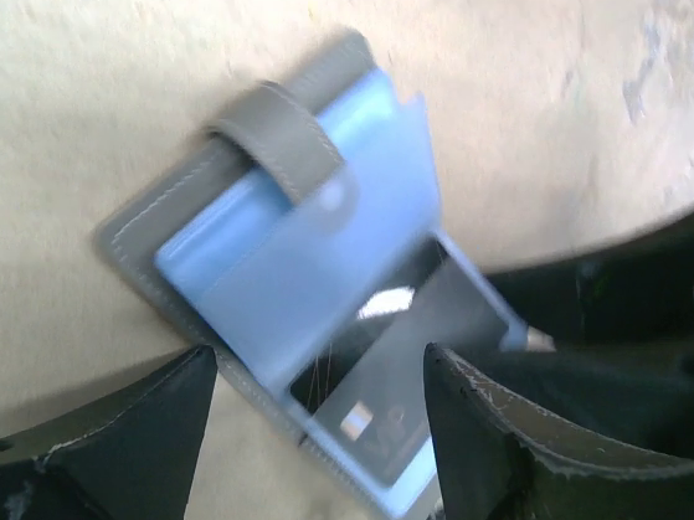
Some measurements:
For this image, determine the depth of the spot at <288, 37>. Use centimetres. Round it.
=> 15 cm
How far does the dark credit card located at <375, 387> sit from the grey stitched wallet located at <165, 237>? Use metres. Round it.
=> 0.09 m
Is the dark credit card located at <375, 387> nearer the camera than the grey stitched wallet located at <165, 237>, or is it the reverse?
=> The grey stitched wallet
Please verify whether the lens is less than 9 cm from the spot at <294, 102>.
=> No
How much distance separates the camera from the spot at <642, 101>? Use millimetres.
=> 310 mm
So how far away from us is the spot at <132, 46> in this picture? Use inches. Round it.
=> 5 in
